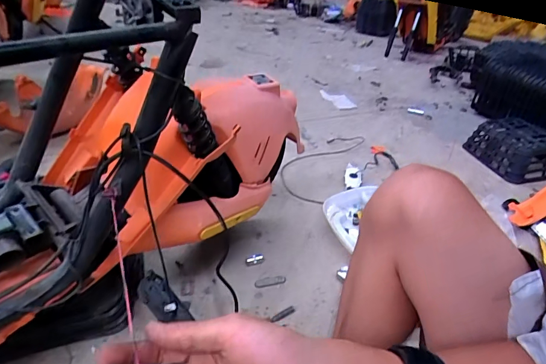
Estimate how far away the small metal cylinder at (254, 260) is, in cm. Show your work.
Opposite edges: (245, 261), (264, 257)
Actual size ≈ 4.6 cm
Apparent size = √((264 - 245)² + (261 - 257)²) = 19 px
Focal length ≈ 370 px
Depth = focal length × actual size / apparent size = 370 × 4.6 / 19 = 89.6 cm
